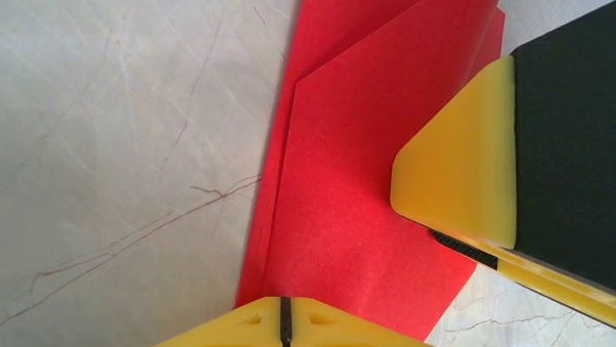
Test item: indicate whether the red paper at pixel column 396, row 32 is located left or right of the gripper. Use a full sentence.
The lateral correction needed for the red paper at pixel column 396, row 32 is to the right.
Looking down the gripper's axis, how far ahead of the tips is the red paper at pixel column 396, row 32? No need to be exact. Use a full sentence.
Looking down the gripper's axis, the fingertips are behind the red paper at pixel column 396, row 32 by 2 inches.
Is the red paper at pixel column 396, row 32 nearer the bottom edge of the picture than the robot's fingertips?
No.
